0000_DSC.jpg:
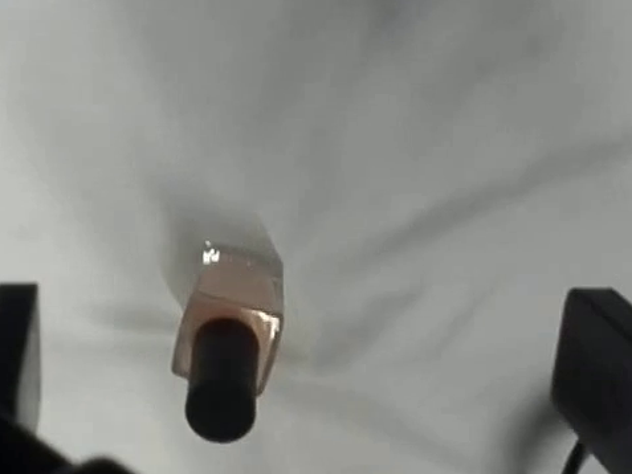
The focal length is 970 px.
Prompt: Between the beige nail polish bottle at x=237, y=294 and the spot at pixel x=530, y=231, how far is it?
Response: 9.2 centimetres.

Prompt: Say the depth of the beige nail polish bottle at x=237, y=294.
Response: 27.7 centimetres.

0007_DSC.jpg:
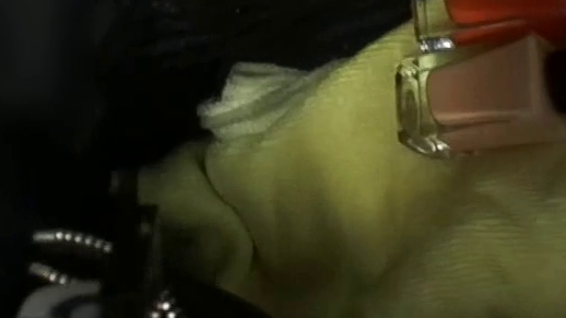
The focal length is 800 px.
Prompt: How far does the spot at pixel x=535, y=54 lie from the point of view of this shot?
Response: 22.0 centimetres.

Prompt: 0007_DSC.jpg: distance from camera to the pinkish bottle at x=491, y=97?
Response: 22.9 centimetres.

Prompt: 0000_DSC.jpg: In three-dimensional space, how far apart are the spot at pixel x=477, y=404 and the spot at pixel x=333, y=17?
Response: 13.0 centimetres.

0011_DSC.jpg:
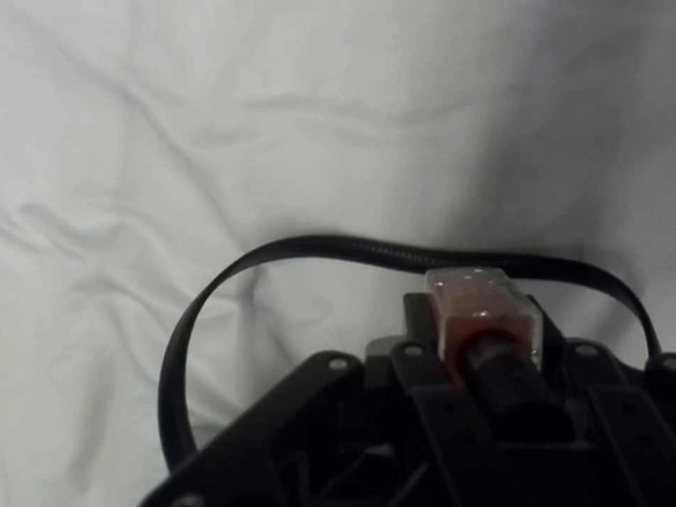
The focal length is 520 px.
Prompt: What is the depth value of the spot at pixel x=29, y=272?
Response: 33.2 centimetres.

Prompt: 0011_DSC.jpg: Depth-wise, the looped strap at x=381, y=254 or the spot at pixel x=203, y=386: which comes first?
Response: The looped strap at x=381, y=254.

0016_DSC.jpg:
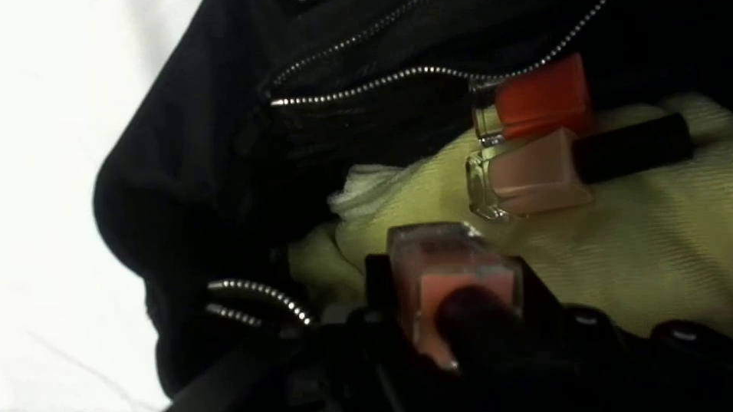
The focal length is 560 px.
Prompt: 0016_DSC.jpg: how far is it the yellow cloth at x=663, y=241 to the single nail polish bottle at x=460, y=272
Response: 11.0 centimetres.

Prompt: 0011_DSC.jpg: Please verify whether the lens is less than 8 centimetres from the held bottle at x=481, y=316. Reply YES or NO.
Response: NO.

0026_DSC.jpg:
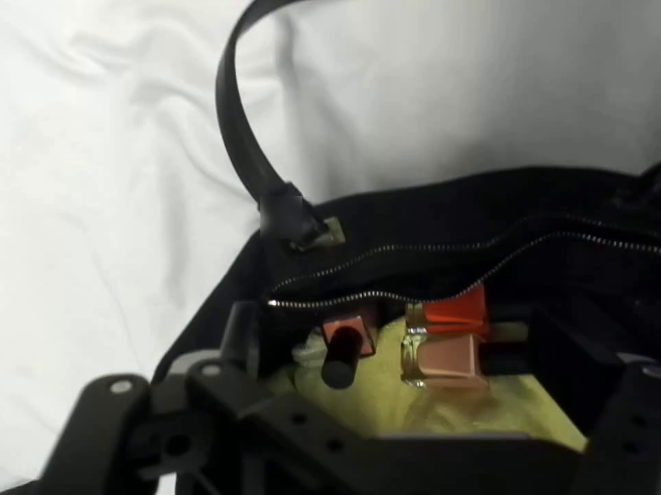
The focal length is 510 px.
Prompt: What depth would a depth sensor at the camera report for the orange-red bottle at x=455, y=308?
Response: 26.6 centimetres.

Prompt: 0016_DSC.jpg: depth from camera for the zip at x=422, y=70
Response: 19.0 centimetres.

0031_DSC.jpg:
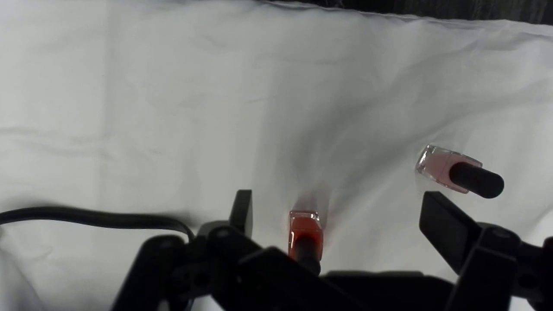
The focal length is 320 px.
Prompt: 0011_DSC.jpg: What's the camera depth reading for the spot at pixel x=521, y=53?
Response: 24.9 centimetres.

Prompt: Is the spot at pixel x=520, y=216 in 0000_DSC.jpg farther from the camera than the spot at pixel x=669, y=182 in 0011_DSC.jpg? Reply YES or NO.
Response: YES.

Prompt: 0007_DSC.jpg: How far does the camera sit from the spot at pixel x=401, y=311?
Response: 23.6 centimetres.

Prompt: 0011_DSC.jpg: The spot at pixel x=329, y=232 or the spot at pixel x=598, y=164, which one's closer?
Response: The spot at pixel x=598, y=164.

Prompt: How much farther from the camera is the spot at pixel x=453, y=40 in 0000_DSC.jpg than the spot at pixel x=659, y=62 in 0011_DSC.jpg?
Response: 5.4 centimetres.

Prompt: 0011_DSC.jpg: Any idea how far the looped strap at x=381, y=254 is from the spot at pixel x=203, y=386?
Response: 14.1 centimetres.

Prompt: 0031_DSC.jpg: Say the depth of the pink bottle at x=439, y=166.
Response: 24.9 centimetres.

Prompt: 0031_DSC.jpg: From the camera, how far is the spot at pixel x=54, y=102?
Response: 28.4 centimetres.

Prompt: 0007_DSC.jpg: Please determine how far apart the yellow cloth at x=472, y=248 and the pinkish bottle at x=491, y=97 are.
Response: 4.3 centimetres.

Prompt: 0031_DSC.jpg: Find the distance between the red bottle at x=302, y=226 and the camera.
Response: 26.3 centimetres.

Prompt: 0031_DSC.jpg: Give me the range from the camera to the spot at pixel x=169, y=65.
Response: 27.6 centimetres.

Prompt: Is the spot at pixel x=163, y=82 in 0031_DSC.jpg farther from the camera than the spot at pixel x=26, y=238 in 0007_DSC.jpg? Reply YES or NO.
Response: YES.

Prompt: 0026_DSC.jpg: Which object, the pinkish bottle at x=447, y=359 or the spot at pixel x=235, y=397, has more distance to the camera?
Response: The pinkish bottle at x=447, y=359.

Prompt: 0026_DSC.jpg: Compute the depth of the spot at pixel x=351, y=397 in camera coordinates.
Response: 30.8 centimetres.

